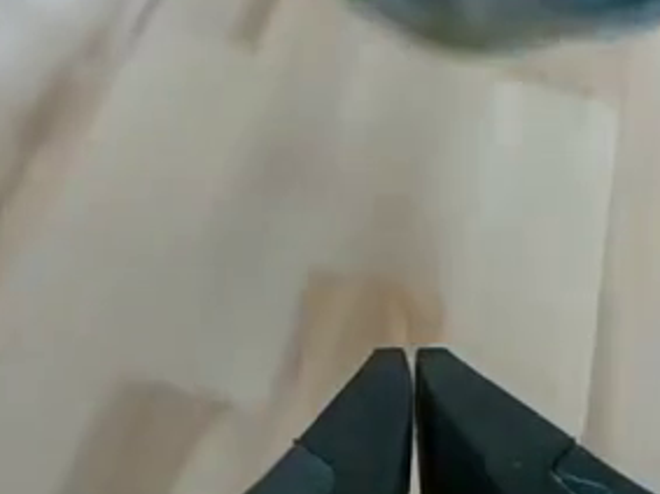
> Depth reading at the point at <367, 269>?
0.231 m.
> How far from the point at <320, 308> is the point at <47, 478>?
0.087 m.
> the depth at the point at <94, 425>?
0.207 m.
